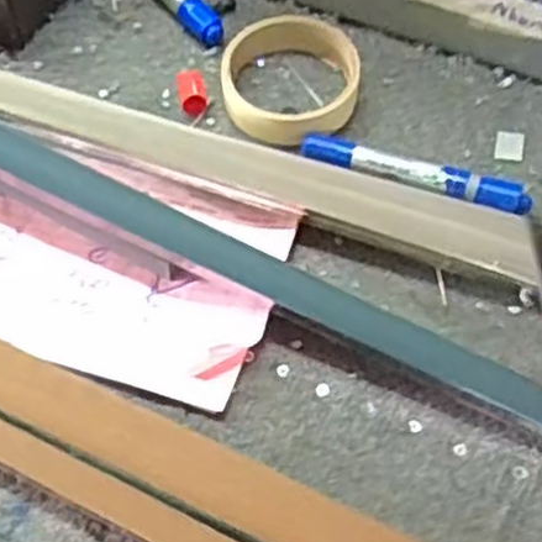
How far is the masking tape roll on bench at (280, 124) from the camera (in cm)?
56.7
